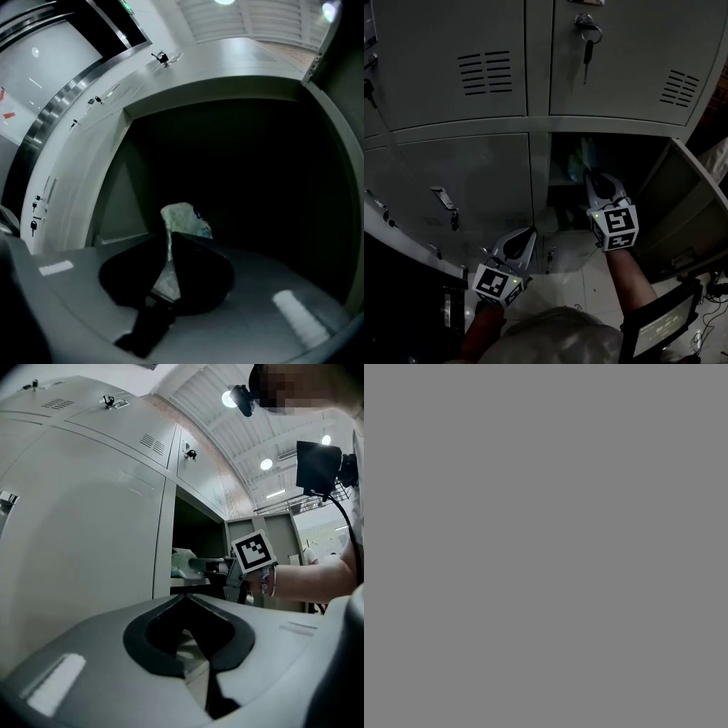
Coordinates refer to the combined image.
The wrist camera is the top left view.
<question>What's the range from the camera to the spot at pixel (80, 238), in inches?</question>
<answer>3.7 inches</answer>
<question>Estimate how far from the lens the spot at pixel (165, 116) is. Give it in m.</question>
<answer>0.146 meters</answer>
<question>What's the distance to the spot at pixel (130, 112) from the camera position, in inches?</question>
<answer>5.8 inches</answer>
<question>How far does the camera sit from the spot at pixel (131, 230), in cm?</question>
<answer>21.0 centimeters</answer>
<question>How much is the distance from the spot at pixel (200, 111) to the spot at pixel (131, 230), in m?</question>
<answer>0.257 meters</answer>
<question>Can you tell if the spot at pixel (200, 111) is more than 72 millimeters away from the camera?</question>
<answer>yes</answer>
